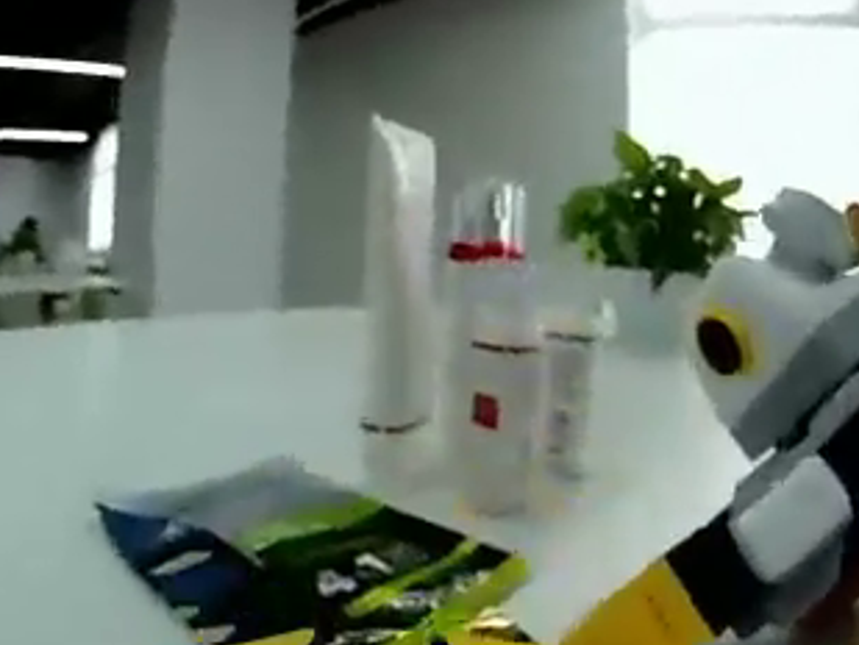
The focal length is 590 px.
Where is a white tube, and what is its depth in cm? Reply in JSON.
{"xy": [401, 157], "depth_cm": 27.1}
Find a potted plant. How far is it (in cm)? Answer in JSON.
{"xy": [660, 221], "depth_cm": 87.4}
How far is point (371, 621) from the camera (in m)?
0.182
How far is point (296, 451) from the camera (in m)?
0.355
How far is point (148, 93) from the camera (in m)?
2.489
